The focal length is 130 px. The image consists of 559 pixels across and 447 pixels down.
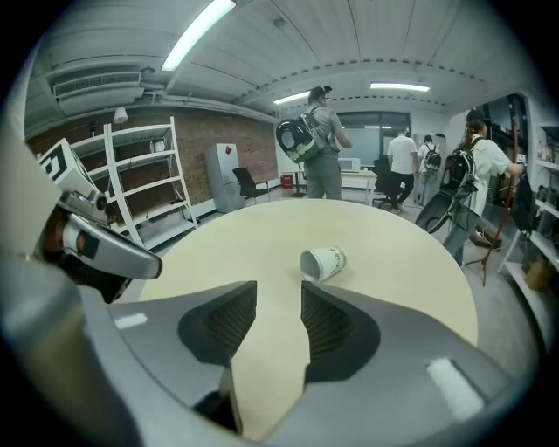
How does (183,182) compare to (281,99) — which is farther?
(281,99)

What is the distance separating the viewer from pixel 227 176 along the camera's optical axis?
8.541 feet

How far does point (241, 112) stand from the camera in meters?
2.846

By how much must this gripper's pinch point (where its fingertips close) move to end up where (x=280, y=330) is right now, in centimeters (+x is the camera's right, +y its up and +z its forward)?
(0.7, -13.6, 7.8)

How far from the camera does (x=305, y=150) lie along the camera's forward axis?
1041mm

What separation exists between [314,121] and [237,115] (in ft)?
10.659

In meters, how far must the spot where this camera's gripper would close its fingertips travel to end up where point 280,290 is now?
0.187

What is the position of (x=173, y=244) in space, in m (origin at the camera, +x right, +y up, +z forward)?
(-1.792, -0.425, 1.842)

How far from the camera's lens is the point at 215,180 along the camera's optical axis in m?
2.647

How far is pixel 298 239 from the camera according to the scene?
0.441 meters

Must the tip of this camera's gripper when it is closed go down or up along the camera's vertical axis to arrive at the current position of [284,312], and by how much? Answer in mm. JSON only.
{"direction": "down", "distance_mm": 122}

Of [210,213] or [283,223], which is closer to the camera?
[283,223]

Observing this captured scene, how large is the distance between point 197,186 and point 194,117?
61.70 inches

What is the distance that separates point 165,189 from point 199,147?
118.2cm

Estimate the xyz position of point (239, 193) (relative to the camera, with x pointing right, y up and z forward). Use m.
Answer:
(-0.876, 0.543, 2.747)

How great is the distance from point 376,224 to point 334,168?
97.8 cm

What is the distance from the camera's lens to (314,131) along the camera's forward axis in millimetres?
1028

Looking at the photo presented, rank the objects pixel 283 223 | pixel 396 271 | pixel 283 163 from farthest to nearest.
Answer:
pixel 283 163 → pixel 283 223 → pixel 396 271

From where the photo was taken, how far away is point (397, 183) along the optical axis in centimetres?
215.5

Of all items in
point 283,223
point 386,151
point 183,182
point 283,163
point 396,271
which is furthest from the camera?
point 283,163

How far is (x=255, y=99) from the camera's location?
8.352 feet

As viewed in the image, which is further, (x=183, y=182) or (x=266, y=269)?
(x=183, y=182)

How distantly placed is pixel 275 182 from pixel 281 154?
3.670ft

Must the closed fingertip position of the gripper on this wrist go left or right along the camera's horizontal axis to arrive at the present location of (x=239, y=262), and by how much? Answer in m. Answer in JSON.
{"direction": "left", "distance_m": 0.109}

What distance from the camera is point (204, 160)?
2.644 metres

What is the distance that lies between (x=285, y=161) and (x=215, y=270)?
5.131 meters

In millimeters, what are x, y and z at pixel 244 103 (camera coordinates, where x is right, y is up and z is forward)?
(-909, 2946, 2693)
